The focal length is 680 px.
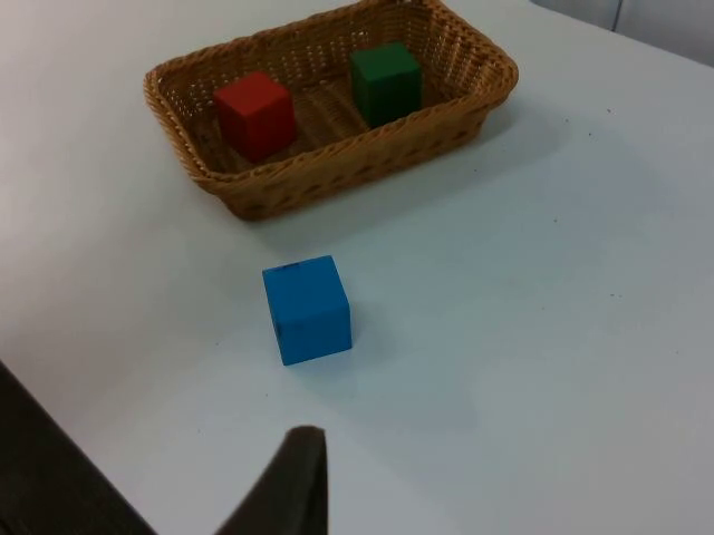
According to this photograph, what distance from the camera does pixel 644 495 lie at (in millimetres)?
403

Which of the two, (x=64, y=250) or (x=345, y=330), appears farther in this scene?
(x=64, y=250)

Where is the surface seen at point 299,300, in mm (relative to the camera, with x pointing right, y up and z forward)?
(-37, -9, 446)

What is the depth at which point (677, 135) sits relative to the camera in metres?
0.62

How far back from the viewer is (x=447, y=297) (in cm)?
50.8

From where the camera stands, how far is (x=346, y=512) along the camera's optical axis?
1.323 ft

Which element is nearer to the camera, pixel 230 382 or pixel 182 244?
pixel 230 382

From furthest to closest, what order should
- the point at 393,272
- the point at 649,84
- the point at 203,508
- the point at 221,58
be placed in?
the point at 649,84
the point at 221,58
the point at 393,272
the point at 203,508

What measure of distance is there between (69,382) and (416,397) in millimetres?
237

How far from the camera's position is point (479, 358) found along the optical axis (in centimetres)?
47.1

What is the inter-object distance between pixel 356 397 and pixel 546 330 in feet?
0.47

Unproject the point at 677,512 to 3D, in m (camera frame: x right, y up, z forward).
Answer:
(0.186, -0.130, 0.396)

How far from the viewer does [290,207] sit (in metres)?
0.57

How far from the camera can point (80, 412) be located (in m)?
0.45

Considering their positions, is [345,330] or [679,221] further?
[679,221]

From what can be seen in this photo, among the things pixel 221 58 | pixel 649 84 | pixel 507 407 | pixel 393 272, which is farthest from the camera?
pixel 649 84

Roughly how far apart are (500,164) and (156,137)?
0.32 metres

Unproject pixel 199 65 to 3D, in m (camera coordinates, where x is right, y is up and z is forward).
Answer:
(-0.142, 0.202, 0.621)

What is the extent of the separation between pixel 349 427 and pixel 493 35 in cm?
50.0

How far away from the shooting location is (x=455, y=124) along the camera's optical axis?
581 millimetres

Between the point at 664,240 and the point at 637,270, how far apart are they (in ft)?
0.14

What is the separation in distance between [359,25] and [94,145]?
0.28 meters

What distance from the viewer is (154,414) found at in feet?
1.48
